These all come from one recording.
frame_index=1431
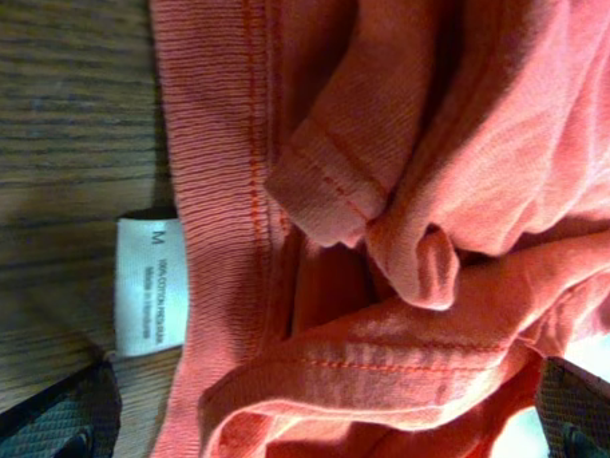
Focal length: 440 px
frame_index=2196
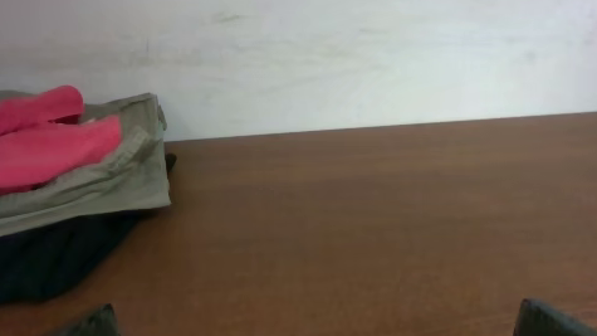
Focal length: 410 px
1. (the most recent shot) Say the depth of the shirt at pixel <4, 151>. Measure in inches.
16
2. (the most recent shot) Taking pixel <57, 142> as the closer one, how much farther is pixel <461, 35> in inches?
7
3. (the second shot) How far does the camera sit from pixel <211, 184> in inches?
20
